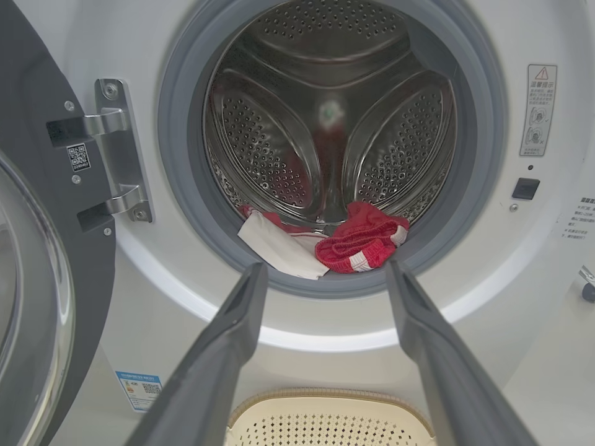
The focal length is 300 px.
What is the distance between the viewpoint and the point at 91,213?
282 millimetres

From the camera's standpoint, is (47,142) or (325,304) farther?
(325,304)

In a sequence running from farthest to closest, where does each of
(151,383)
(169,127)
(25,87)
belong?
1. (151,383)
2. (169,127)
3. (25,87)

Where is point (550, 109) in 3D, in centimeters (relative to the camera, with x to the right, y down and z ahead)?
(22.8, -10.3, 25.4)

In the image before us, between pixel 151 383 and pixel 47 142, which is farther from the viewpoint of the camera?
pixel 151 383

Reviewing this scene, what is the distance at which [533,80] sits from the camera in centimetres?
24.6

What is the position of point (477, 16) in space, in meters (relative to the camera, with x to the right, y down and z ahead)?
(0.144, -0.166, 0.233)

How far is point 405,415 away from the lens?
0.406 metres

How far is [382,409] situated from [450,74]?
0.426 meters

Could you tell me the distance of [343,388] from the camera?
428 mm

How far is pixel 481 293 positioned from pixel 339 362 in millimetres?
205

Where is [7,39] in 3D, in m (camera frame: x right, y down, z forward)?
(-0.184, -0.117, 0.199)

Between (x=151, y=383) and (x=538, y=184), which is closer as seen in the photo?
(x=538, y=184)

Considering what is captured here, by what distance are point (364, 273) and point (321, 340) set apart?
0.113 meters

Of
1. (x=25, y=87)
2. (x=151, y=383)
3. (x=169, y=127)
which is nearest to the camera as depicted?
(x=25, y=87)

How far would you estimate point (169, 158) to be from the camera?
0.321 m

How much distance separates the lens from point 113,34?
26.7 cm

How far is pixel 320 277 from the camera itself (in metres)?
0.388

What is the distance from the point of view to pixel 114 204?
301 mm

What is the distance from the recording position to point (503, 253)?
12.32 inches

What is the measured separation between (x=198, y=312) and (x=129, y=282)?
90mm

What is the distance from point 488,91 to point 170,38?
27.4 centimetres

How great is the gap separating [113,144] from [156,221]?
0.089 metres
